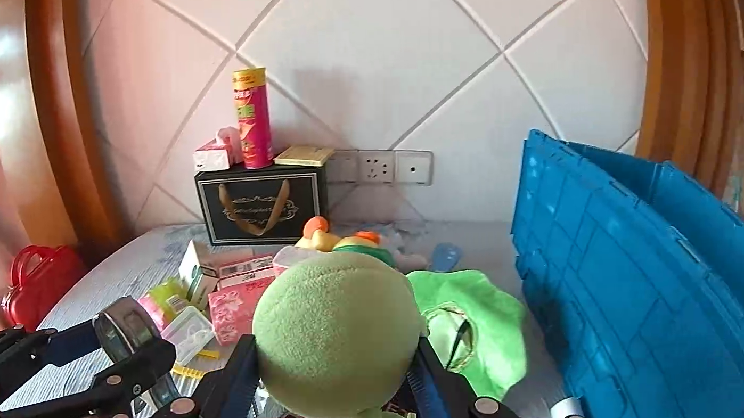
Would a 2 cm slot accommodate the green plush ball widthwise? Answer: Nope.
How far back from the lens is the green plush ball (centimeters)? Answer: 10.0
